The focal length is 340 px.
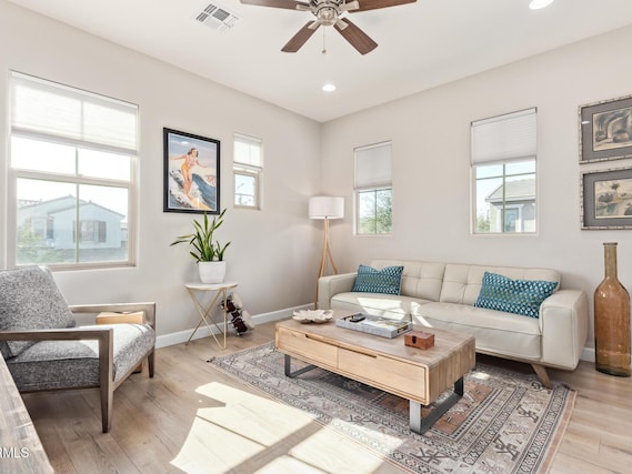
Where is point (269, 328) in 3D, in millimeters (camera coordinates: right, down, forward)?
(-574, 1112, 4089)

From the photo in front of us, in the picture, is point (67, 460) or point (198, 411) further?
point (198, 411)

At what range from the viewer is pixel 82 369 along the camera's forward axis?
6.14ft

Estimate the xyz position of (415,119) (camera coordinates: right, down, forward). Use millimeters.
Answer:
(1211, -1433, 4135)

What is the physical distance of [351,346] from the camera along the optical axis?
2.18 meters

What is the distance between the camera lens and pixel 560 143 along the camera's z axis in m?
3.19

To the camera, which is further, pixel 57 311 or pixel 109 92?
pixel 109 92

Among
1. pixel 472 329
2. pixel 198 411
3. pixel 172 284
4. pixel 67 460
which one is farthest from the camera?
pixel 172 284

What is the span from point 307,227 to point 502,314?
277cm

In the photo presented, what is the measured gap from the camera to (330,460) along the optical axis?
5.52 ft

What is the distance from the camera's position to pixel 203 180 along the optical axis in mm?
3673

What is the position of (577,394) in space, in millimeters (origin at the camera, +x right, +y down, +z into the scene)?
(1815, 1099, 2404)

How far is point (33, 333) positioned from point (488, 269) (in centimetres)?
363

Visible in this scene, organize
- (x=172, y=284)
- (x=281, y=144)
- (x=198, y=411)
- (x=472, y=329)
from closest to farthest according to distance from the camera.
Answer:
(x=198, y=411), (x=472, y=329), (x=172, y=284), (x=281, y=144)

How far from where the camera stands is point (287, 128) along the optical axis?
4634 millimetres

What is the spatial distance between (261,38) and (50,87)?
179cm

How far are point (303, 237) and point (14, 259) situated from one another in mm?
3142

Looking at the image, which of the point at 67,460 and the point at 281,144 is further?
the point at 281,144

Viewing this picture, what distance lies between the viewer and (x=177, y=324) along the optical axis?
3.46 m

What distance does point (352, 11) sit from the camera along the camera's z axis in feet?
7.37

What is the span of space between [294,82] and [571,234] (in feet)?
10.4

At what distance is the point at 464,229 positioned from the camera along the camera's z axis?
12.3 feet

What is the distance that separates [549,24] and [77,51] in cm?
394
